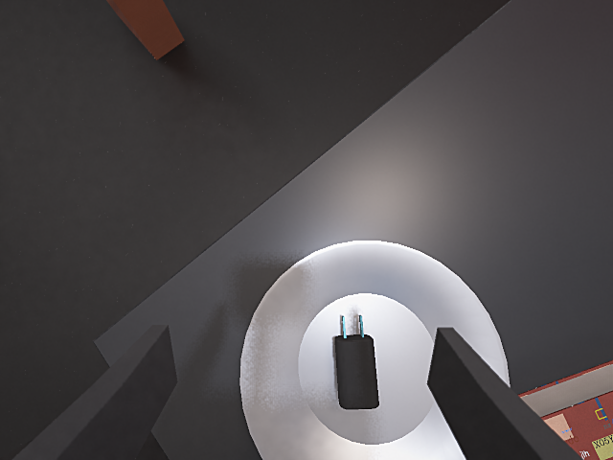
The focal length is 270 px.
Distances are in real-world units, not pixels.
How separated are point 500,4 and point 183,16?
1.460 meters

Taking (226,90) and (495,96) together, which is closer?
(495,96)

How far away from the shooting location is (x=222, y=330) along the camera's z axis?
0.213 m

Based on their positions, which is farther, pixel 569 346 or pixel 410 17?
pixel 410 17

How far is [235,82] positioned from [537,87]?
1.203 metres

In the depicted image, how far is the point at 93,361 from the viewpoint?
0.994 m

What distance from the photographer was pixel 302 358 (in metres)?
0.203

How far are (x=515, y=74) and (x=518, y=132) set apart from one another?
0.191 feet

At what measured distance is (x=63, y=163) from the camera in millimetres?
1146

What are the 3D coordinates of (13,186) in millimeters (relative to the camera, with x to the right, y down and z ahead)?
(-1236, -184, 1134)

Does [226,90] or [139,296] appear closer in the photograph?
[139,296]

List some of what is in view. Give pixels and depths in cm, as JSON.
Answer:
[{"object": "plug", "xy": [356, 370], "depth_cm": 18.1}, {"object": "plate", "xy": [403, 342], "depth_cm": 20.3}]

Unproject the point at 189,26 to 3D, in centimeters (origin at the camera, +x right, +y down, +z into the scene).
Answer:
(-54.8, -95.0, 125.3)

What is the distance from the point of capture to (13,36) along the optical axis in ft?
4.188

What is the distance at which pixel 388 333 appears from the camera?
0.204m

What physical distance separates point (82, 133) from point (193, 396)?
1420mm

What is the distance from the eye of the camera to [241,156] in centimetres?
112.4

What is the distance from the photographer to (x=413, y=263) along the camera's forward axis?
20.1 cm
